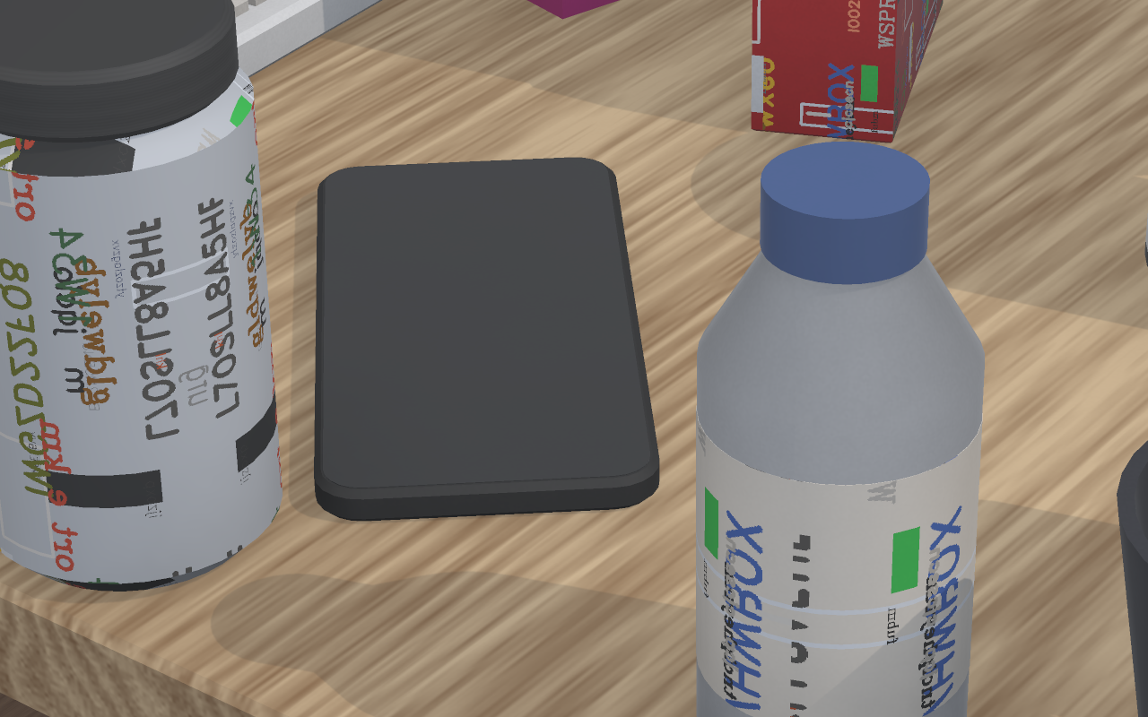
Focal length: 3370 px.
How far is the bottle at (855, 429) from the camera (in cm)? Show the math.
Real span: about 5.2 cm
Opposite edges: (696, 429), (981, 429)
Span in the image = 981 - 696 = 285 px
Distance from the camera = focal length * real span / span in the image = 3370 * 5.2 / 285 = 61.5 cm
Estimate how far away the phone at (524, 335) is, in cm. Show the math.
Real span: about 7.4 cm
Opposite edges: (316, 345), (638, 330)
Span in the image = sqrt((638 - 316)^2 + (345 - 330)^2) = 322 px
Distance from the camera = focal length * real span / span in the image = 3370 * 7.4 / 322 = 77.4 cm
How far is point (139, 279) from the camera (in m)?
0.66
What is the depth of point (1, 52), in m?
0.65
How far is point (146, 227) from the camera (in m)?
0.65
